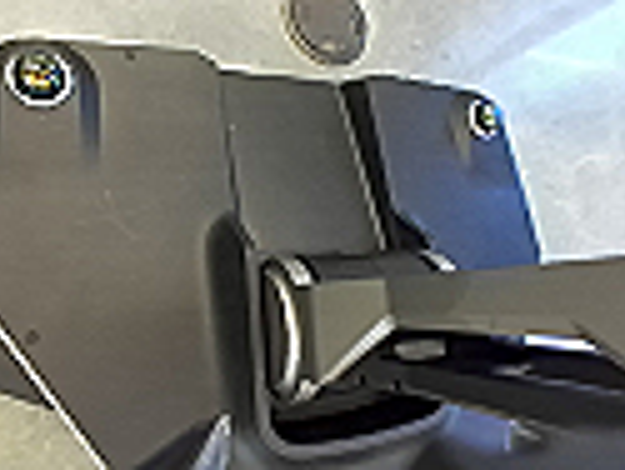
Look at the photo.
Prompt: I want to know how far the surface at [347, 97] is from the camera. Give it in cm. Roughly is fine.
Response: 61 cm.

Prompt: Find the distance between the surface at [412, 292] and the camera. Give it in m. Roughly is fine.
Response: 0.26 m.

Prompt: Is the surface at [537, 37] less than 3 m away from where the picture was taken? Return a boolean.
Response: True

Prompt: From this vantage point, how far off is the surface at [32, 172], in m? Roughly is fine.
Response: 0.39 m.

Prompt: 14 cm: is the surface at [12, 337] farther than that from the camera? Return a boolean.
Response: True

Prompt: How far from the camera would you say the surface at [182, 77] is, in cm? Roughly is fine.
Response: 47 cm.

